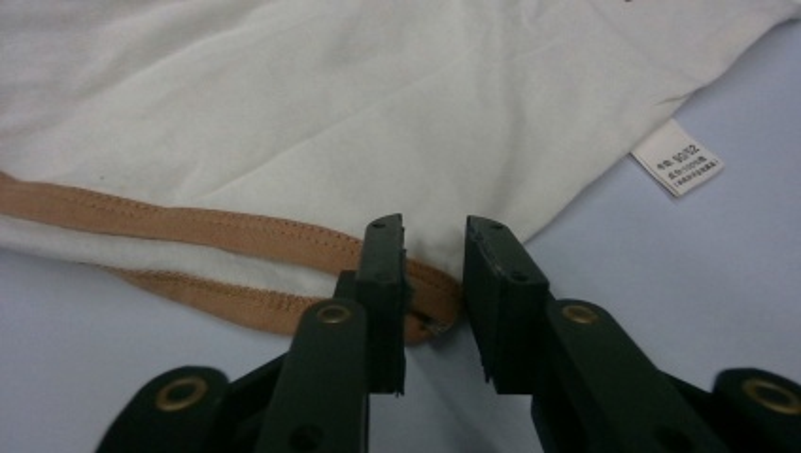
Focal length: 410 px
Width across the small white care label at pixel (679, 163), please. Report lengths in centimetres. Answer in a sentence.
Measured across, the small white care label at pixel (679, 163) comes to 2.3 cm.
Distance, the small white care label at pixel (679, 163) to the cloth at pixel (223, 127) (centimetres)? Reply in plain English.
Straight-line distance, the small white care label at pixel (679, 163) to the cloth at pixel (223, 127): 16.3 cm.
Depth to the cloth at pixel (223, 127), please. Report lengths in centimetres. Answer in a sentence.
In camera coordinates, the cloth at pixel (223, 127) has a depth of 15.1 cm.
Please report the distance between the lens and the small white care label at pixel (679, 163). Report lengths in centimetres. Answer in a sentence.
Measured from the camera, the small white care label at pixel (679, 163) is 14.2 cm away.
